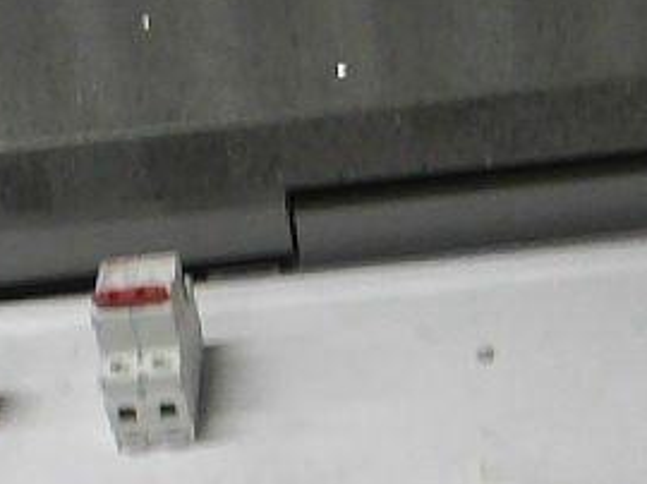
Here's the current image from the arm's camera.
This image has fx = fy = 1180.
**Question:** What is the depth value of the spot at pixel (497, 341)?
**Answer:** 0.547 metres

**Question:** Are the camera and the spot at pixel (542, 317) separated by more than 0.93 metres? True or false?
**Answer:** False

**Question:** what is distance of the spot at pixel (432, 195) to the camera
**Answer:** 0.609 metres

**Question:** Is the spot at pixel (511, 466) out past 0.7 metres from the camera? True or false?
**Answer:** False

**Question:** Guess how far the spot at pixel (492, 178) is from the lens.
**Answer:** 0.611 metres

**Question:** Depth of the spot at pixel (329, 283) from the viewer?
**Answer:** 0.604 metres

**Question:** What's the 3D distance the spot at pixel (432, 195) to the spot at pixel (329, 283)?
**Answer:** 0.069 metres

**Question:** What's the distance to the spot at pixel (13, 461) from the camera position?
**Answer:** 0.508 metres

